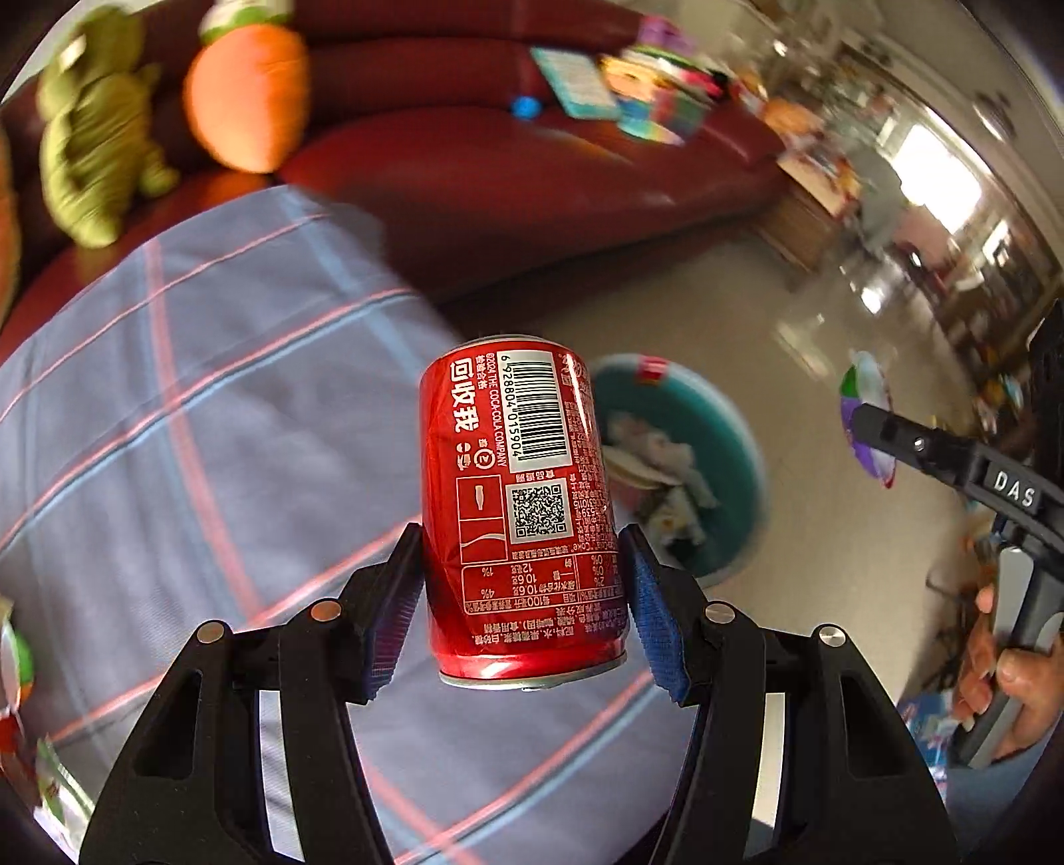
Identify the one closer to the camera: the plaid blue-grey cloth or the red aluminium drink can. The red aluminium drink can is in front.
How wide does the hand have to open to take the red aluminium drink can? 5.1 cm, roughly.
